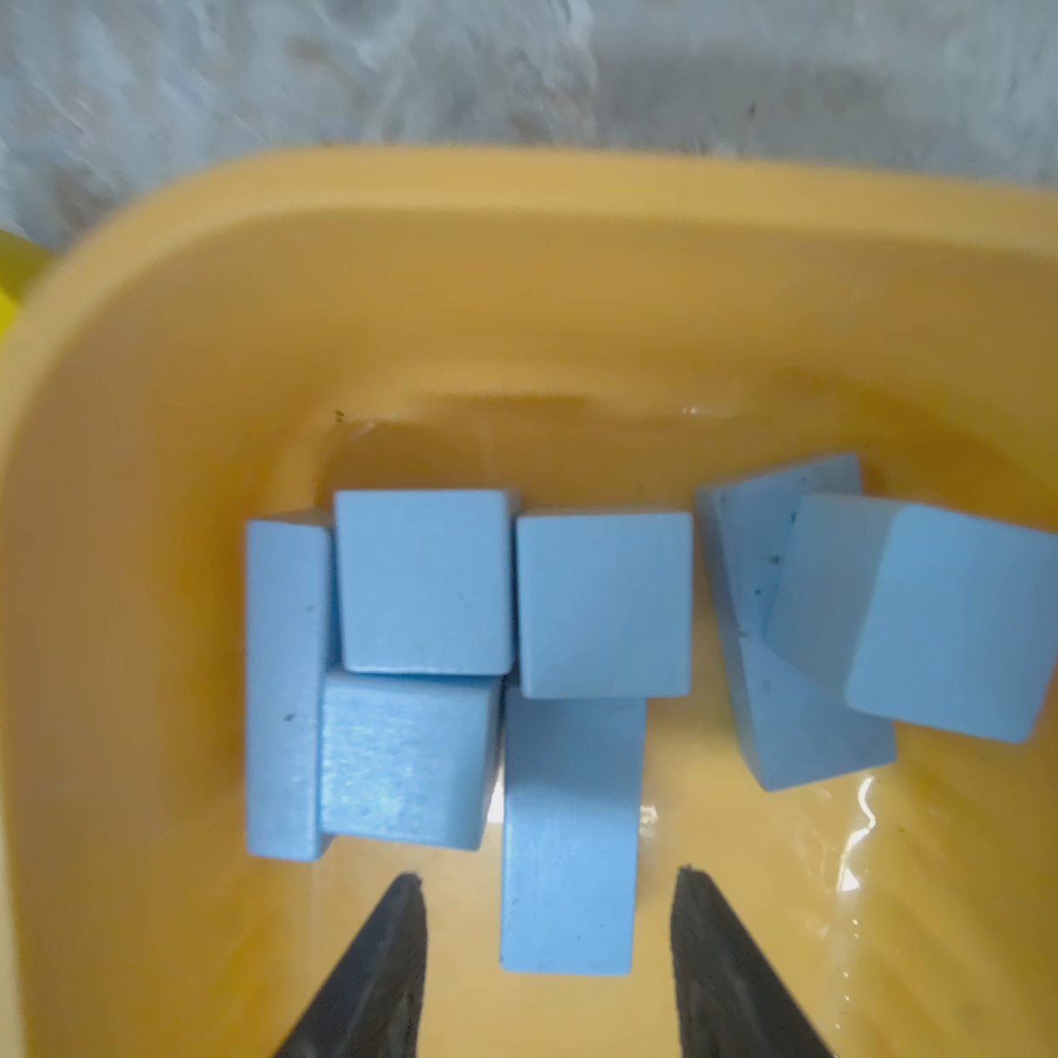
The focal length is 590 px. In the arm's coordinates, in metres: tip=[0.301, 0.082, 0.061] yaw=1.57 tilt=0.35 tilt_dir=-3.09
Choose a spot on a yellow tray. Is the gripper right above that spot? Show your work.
Yellow tray: pixel (644, 179)
Spot straight below the gripper: (557, 806)
Error right in the picture: about 0.009 m
Error up in the picture: about 0.090 m
Picture right, in the arm's axes = (cos(yaw), sin(yaw)) = (cos(1.57), sin(1.57)) = (0.001, 1.000)
Picture up, in the arm's axes = (-sin(yaw), cos(yaw)) = (-1.000, 0.001)
Move = error right * picture right + error up * picture up = 0.009 * (0.001, 1.000) + 0.090 * (-1.000, 0.001) = (-0.090, 0.009) m
New position = tip + move = (0.301, 0.082) + (-0.090, 0.009) = (0.211, 0.091) m
Length of the move = sqrt((-0.090)^2 + 0.009^2) = 0.090 m
Lined up (within 0.02 m)? 0.090 >= 0.02, so no
